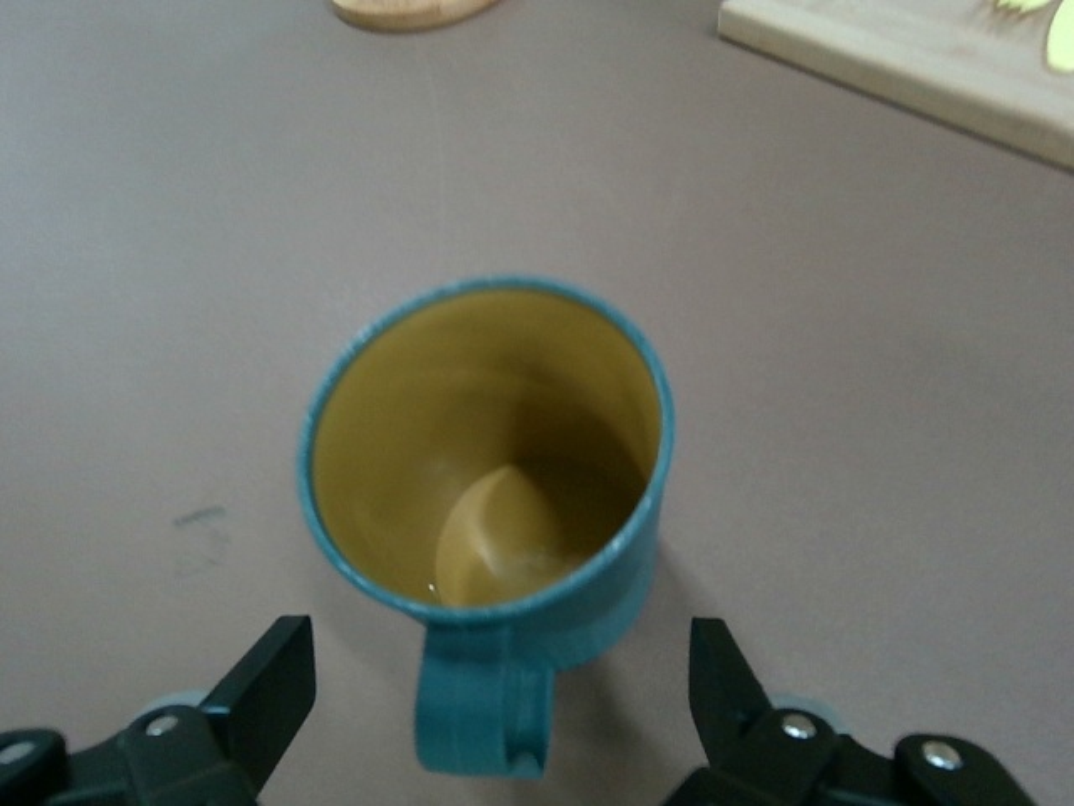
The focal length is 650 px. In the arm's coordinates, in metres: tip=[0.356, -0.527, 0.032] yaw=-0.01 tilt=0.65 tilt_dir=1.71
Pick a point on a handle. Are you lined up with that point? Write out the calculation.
Handle: pixel (482, 721)
Where the gripper would land if lowered straight down: (501, 656)
Error right in the image ≈ 0.002 m
Error up in the image ≈ -0.018 m
Image right, in the arm's axes = (cos(yaw), sin(yaw)) = (cos(-0.01), sin(-0.01)) = (1.000, -0.010)
Image up, in the arm's axes = (-sin(yaw), cos(yaw)) = (0.010, 1.000)
Move = error right × image right + error up × image up = 0.002 × (1.000, -0.010) + (-0.018) × (0.010, 1.000) = (0.002, -0.018) m
Target = tip + move = (0.356, -0.527) + (0.002, -0.018) = (0.358, -0.545) m
Distance to move = √(0.002² + (-0.018)²) = 0.018 m
Lined up (within 0.02 m)? 0.018 < 0.02, so yes
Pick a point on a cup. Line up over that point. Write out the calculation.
Cup: pixel (490, 429)
Where the gripper would land if lowered straight down: (501, 656)
Error right in the image ≈ -0.005 m
Error up in the image ≈ 0.070 m
Image right, in the arm's axes = (cos(yaw), sin(yaw)) = (cos(-0.01), sin(-0.01)) = (1.000, -0.010)
Image up, in the arm's axes = (-sin(yaw), cos(yaw)) = (0.010, 1.000)
Move = error right × image right + error up × image up = -0.005 × (1.000, -0.010) + 0.070 × (0.010, 1.000) = (-0.004, 0.070) m
Target = tip + move = (0.356, -0.527) + (-0.004, 0.070) = (0.352, -0.457) m
Distance to move = √((-0.004)² + 0.070²) = 0.070 m
Lined up before moving (within 0.02 m)? 0.070 ≥ 0.02, so no
